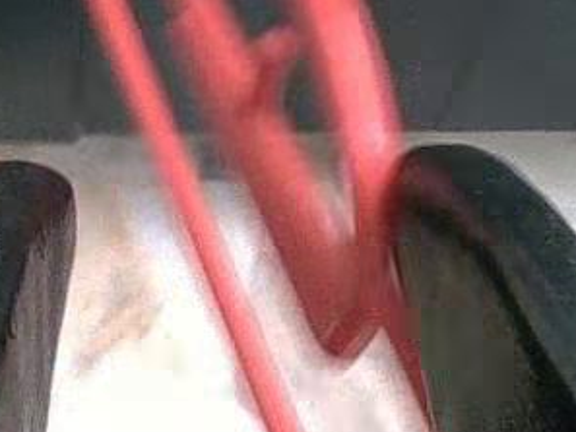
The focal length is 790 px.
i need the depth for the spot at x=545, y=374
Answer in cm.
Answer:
~6.6 cm
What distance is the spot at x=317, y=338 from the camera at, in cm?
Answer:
~11.8 cm
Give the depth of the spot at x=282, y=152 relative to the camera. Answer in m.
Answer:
~0.129 m
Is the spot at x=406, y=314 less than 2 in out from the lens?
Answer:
no
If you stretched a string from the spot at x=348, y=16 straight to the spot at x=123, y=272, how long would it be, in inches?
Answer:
~32.5 in
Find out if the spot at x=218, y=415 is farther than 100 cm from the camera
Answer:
no
